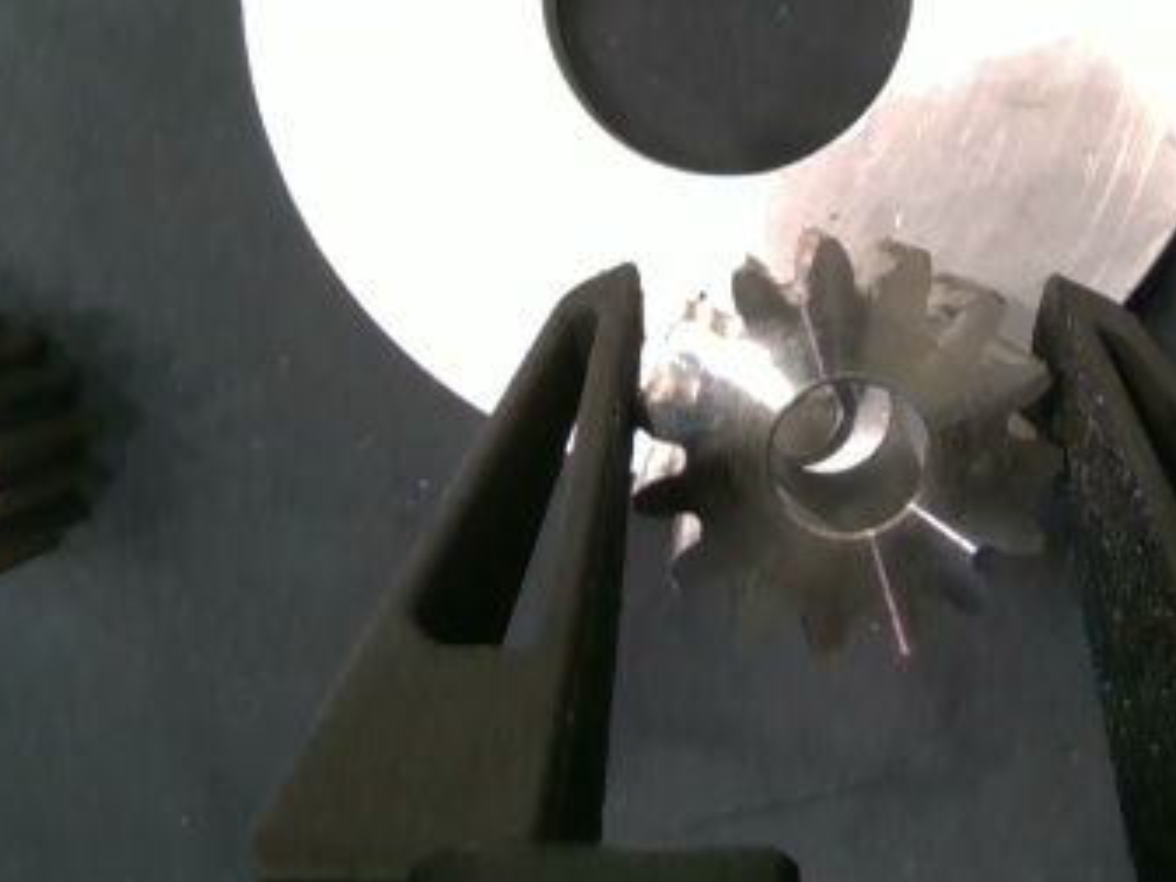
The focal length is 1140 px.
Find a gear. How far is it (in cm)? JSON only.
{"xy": [848, 467], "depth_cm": 11.5}
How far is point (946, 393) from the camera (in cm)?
10.9
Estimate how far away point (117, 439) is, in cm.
17.9
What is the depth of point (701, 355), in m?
0.109
